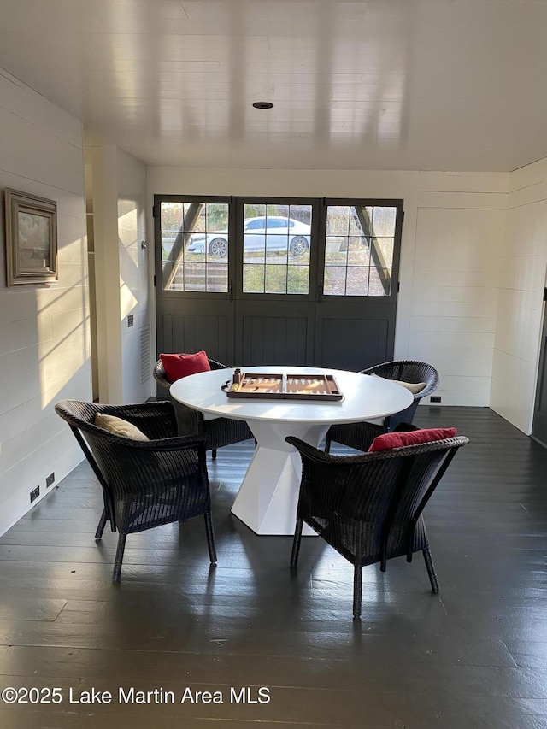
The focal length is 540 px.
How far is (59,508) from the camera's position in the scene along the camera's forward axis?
3.25 meters

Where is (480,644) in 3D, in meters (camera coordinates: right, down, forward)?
(0.83, 1.13, 2.15)

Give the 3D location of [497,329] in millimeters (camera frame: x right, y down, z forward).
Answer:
(2442, -383, 5859)

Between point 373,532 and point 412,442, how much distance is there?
412mm

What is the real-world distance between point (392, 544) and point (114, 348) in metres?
3.37

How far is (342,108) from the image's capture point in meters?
3.38

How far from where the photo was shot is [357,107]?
10.9 feet

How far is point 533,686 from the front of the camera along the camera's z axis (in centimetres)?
195

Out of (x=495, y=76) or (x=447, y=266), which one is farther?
(x=447, y=266)

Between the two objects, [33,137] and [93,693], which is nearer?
[93,693]

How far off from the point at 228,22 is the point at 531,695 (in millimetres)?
2819

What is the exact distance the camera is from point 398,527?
231 centimetres

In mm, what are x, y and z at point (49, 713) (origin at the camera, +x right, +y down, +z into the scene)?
(-746, 1164, 1790)

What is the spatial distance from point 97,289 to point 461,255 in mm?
3757

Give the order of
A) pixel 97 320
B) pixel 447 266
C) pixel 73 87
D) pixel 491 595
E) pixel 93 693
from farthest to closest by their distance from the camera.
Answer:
pixel 447 266, pixel 97 320, pixel 73 87, pixel 491 595, pixel 93 693

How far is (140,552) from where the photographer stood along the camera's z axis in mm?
2768

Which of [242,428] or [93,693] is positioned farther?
[242,428]

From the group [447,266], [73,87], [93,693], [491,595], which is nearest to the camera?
[93,693]

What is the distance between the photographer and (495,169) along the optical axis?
5.38m

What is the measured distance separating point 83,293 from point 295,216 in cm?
264

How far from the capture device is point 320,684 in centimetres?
193

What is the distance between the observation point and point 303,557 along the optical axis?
2760 millimetres

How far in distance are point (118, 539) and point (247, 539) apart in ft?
2.23
